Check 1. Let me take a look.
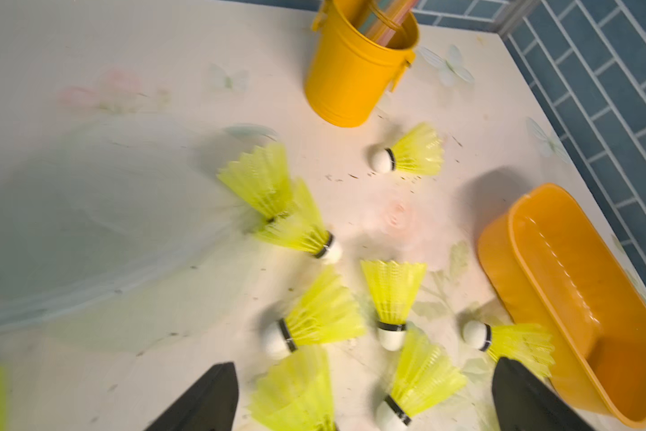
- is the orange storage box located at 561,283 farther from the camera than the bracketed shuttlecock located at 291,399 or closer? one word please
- Farther.
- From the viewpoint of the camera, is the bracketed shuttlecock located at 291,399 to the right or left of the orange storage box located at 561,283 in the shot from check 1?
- Left.
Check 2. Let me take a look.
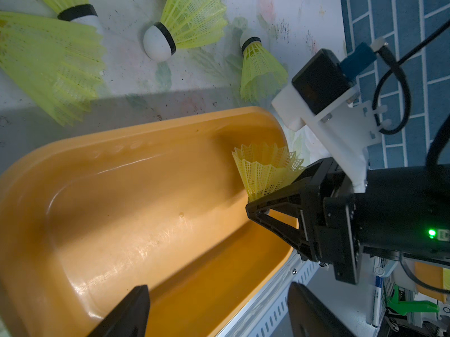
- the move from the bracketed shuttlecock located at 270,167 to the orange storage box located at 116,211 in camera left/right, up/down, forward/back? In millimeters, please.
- 146 millimetres left, then 38 millimetres down, then 32 millimetres back.
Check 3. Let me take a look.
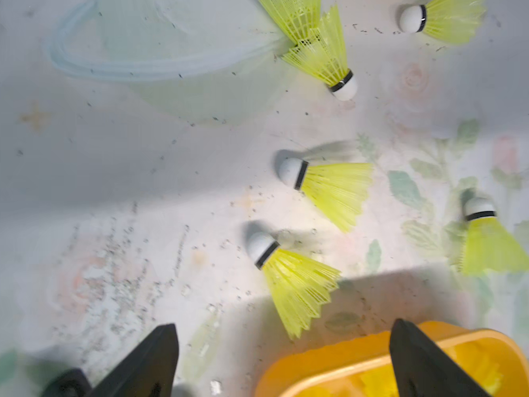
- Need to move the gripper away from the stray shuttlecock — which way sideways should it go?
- Left.
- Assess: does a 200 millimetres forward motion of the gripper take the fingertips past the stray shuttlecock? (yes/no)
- No.
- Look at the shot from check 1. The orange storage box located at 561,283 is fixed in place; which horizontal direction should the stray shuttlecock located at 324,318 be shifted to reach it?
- Right.
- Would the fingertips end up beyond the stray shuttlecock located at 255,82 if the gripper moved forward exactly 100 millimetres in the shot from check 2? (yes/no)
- No.
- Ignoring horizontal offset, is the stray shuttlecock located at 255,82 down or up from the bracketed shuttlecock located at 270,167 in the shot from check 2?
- Up.
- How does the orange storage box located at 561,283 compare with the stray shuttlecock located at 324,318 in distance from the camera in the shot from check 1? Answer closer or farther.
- Farther.
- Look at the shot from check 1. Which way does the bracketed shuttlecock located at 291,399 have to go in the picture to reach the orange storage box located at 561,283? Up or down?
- Up.
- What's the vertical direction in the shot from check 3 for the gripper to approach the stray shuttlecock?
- Up.
